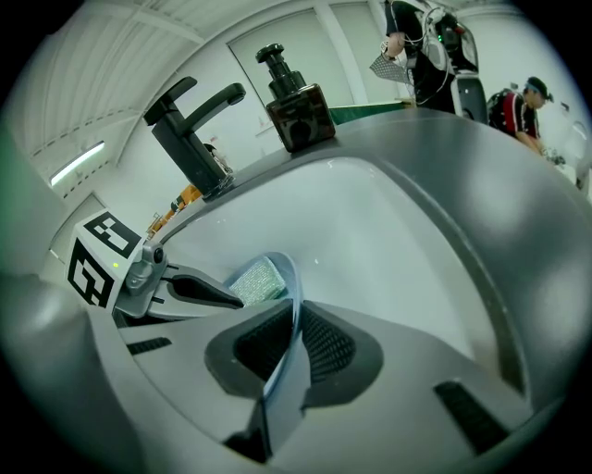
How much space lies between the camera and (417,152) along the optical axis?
0.236ft

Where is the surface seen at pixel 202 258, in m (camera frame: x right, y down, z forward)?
(-0.203, 0.051, 0.263)

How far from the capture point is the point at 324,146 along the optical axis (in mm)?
141

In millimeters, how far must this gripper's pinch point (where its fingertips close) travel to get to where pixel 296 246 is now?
118

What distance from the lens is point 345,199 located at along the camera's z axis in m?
0.152

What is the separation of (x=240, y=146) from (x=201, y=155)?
2781 millimetres

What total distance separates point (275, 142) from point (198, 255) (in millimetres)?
2248

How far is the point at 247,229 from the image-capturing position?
217 millimetres

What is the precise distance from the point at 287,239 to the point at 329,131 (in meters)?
0.160

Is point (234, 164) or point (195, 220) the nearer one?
point (195, 220)

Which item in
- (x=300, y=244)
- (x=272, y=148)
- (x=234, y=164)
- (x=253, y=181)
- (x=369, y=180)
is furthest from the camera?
(x=234, y=164)

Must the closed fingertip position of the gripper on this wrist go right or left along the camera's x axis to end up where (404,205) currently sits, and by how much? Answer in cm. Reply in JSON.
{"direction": "right", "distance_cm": 7.4}

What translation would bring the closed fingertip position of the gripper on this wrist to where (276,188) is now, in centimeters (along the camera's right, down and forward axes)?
(-2.1, -11.4, 7.2)

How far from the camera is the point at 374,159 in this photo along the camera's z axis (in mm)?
93

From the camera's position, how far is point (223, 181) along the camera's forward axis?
8.26 inches

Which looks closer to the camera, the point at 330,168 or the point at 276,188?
the point at 330,168

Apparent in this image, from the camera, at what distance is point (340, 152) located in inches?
5.00

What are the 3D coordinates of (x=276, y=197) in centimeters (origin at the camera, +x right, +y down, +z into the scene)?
(-2.9, -5.0, 18.5)

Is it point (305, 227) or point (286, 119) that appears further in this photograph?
point (305, 227)

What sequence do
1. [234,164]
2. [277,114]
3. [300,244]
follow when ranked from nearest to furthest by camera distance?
1. [277,114]
2. [300,244]
3. [234,164]

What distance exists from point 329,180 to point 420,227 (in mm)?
112

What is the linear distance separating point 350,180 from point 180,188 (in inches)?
157.36

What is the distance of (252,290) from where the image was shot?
18.5 centimetres

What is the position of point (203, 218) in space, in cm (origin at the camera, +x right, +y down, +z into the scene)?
(-16.1, -2.8, 21.2)

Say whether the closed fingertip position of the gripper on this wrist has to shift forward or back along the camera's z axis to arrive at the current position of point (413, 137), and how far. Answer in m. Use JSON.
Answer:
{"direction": "back", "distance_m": 0.021}

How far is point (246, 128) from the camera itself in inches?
81.82

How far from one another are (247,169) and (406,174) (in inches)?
8.99
